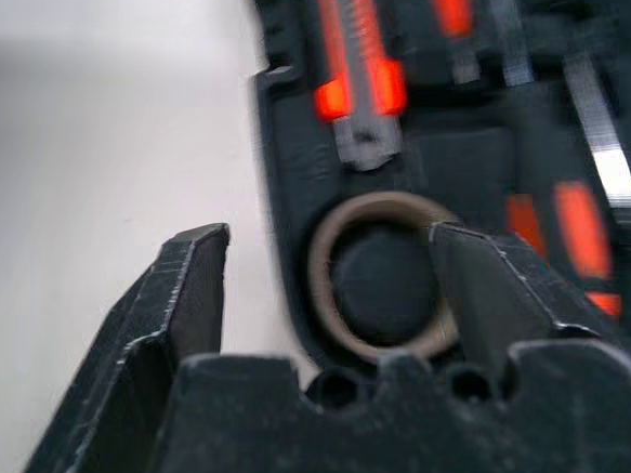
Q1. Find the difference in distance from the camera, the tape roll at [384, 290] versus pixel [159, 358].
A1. Approximately 6.8 cm

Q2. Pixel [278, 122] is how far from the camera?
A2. Approximately 13.9 cm

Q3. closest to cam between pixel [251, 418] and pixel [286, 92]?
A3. Pixel [251, 418]

